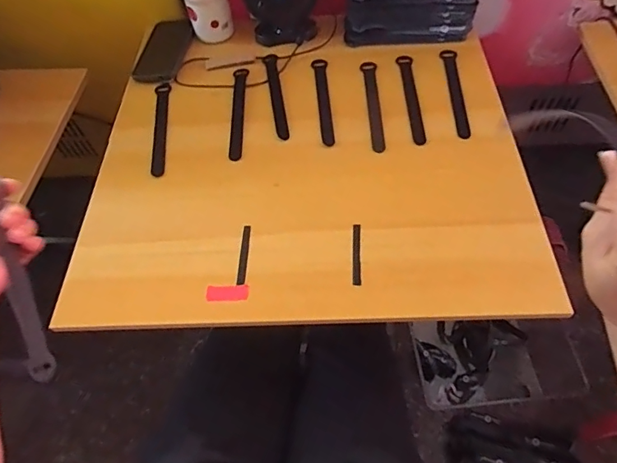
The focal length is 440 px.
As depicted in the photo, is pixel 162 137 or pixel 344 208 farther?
pixel 162 137

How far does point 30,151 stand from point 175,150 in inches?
11.77

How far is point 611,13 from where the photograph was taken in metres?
0.83

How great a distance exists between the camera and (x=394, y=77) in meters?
0.72

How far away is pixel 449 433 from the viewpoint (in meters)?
0.93

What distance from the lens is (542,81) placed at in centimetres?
98.1

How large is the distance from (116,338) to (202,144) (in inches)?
25.83

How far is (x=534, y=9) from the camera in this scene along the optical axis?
0.83m

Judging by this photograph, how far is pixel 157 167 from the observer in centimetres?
64.2

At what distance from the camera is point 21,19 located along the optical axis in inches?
39.94

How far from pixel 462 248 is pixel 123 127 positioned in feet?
1.76

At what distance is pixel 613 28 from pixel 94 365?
1.28 meters

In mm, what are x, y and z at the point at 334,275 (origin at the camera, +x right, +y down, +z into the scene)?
(32, 53, 533)

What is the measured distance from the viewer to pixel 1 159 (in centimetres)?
75.7

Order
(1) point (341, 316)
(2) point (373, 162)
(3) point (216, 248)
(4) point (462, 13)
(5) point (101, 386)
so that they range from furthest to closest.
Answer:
(5) point (101, 386), (4) point (462, 13), (2) point (373, 162), (3) point (216, 248), (1) point (341, 316)

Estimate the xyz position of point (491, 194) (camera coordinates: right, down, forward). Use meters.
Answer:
(0.241, -0.049, 0.583)

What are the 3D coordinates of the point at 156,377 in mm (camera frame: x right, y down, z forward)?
(-365, 351, 1064)

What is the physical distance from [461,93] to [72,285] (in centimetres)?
61.7

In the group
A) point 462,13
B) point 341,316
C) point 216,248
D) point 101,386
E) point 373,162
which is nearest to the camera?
point 341,316

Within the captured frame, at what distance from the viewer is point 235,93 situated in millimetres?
720

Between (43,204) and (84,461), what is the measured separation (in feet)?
2.35

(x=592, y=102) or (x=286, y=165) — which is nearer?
(x=286, y=165)

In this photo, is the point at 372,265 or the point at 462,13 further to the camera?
the point at 462,13
